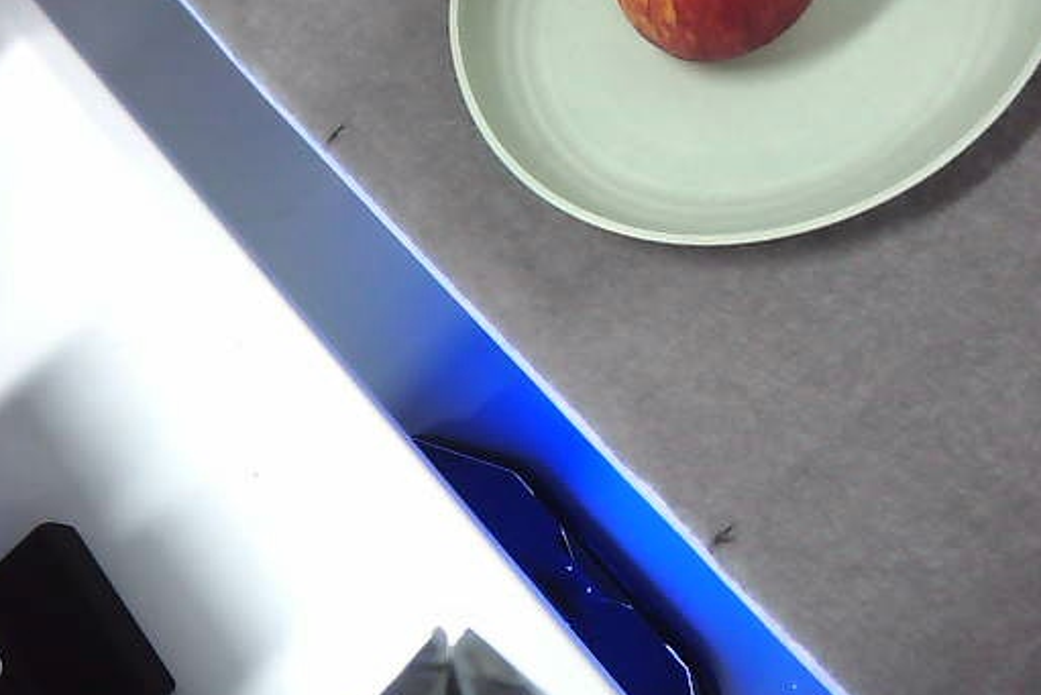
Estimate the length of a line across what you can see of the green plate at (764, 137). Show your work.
True span ≈ 16.8 cm
Opposite edges: (473, 120), (995, 120)
Span in pixels = 995 − 473 = 522 px
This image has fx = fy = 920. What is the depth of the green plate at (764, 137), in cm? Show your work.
Distance from the camera = focal length × true span ÷ span in pixels = 920 × 16.8 ÷ 522 = 29.6 cm
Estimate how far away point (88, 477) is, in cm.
38.0
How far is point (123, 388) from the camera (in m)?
0.38
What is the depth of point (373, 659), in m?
0.33
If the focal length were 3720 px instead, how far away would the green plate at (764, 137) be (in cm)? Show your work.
Distance from the camera = focal length × true span ÷ span in pixels = 3720 × 16.8 ÷ 522 = 119.7 cm
